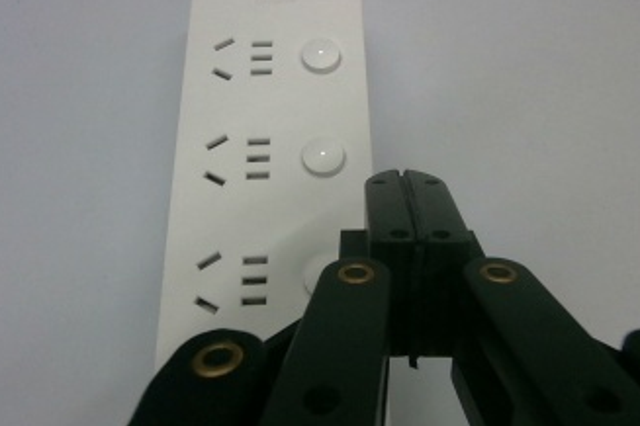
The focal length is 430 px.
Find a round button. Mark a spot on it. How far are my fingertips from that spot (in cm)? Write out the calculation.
Where the fingertips would meet: at (409, 234), depth ≈ 11.2 cm
Round button: at (321, 51), depth ≈ 16.3 cm
Forward = object depth - fingertip depth = 16.3 - 11.2 = 5.1 cm
Right of the fingertips ≈ -2.9 cm
Down from the fingertips ≈ -6.9 cm
Straight-line distance = √(forward² + right² + down²) = √(5.1² + (-2.9)² + (-6.9)²) = 9.1 cm
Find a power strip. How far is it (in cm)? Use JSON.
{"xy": [273, 169], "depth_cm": 14.8}
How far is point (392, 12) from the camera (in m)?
0.210
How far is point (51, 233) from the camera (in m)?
0.166
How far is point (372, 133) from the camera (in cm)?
18.8
